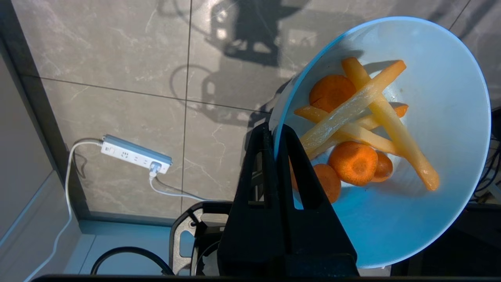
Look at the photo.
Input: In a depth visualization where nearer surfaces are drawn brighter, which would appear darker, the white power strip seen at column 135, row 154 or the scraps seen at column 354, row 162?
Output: the white power strip
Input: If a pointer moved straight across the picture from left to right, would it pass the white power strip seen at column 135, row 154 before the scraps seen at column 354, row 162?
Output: yes
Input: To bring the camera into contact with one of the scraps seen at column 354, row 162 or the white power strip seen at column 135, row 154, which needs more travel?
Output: the white power strip
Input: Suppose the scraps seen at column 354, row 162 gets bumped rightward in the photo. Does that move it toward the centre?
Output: no
